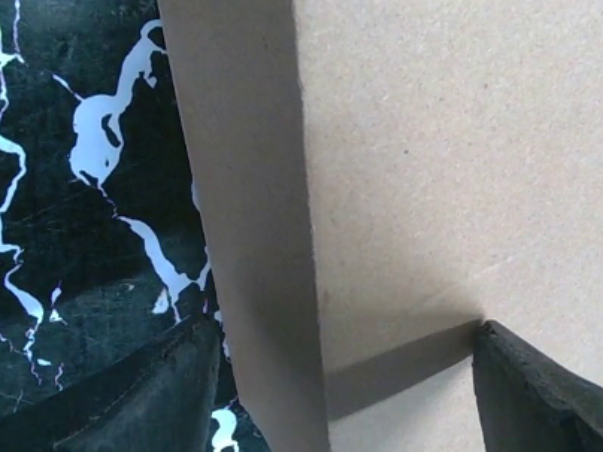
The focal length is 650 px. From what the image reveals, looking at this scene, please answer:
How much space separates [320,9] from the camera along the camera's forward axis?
8.2cm

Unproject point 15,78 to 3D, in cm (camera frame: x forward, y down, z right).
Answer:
(13.2, -2.9, -5.6)

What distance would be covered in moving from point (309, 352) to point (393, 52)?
0.06 m

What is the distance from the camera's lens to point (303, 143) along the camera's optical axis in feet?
0.30

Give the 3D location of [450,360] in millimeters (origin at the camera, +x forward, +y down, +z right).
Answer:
(139, 30, 33)

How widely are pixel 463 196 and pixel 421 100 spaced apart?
0.077ft

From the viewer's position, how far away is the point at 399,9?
8.8cm

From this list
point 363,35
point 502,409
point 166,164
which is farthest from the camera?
point 166,164

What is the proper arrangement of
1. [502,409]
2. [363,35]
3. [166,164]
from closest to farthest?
[363,35] → [502,409] → [166,164]

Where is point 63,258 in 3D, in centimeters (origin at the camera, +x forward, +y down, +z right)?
(15.5, 0.8, -5.5)

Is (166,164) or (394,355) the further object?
(166,164)

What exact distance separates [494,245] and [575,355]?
0.209ft

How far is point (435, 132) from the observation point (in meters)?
0.10

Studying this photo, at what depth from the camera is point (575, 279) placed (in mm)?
147

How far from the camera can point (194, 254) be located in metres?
0.17

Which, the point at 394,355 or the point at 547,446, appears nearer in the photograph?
the point at 547,446

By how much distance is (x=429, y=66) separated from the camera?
0.10 meters

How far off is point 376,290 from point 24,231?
0.08 meters

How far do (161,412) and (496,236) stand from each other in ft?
0.23

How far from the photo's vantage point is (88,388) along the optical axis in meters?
0.10

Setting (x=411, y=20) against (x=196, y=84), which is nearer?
(x=411, y=20)

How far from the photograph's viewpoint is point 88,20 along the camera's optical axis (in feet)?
0.44
